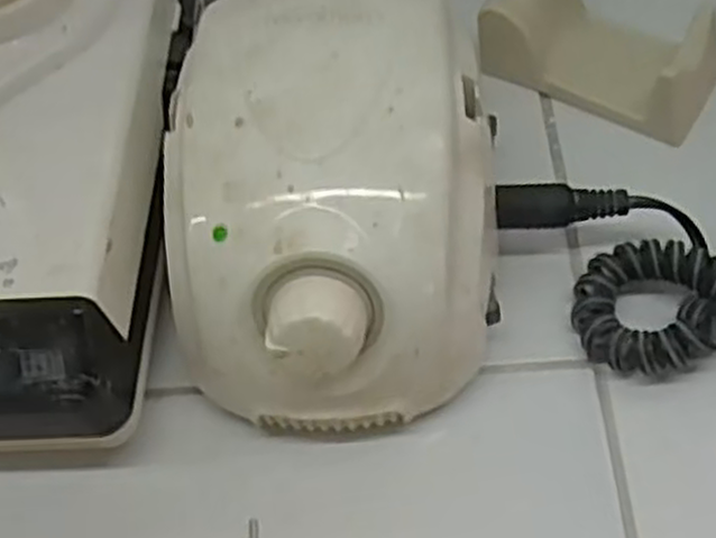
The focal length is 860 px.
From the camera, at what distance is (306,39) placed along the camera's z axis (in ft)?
0.894

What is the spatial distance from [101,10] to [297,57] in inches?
3.33

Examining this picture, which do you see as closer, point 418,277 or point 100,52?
point 418,277

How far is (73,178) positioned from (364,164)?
0.092 m

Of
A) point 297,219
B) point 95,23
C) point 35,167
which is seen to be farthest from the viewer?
point 95,23

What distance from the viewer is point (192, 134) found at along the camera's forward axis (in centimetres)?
26.5

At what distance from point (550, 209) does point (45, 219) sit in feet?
0.534

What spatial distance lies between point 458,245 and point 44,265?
0.121 metres

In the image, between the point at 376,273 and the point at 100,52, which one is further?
the point at 100,52

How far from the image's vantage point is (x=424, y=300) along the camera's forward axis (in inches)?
10.01

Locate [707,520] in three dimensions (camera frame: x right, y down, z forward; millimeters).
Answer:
(120, 87, 293)

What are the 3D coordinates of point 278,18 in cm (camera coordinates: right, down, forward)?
(-2.5, -8.0, 27.9)

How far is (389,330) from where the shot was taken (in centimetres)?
25.4

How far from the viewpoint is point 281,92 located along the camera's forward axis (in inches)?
10.33

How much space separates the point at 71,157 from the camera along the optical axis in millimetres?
275

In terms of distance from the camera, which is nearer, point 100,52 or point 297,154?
point 297,154

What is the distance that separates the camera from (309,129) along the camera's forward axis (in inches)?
10.05

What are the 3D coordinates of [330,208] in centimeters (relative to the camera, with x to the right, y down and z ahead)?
(-0.8, -1.7, 24.7)

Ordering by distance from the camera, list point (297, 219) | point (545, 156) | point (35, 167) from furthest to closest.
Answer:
point (545, 156) → point (35, 167) → point (297, 219)

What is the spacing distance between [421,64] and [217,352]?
109 millimetres

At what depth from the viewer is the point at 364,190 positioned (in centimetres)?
25.0

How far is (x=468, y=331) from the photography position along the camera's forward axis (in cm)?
26.8

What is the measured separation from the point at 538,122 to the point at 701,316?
4.41 inches
